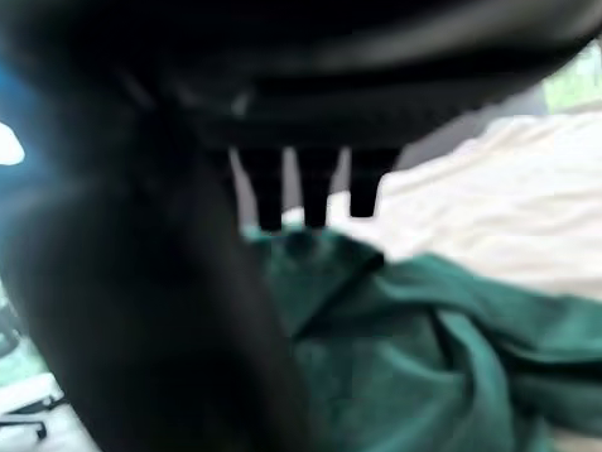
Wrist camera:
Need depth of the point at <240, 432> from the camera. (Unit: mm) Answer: Close to 62 mm.
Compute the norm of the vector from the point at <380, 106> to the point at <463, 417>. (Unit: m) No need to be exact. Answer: Somewhere around 0.09 m.
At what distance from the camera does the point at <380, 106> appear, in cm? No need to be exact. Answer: I'd say 6 cm.
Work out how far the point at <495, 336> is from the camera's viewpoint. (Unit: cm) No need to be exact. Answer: Somewhere near 13 cm.
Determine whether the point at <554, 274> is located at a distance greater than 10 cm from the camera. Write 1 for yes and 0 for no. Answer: 1
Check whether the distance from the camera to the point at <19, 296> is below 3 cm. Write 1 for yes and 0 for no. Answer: 0
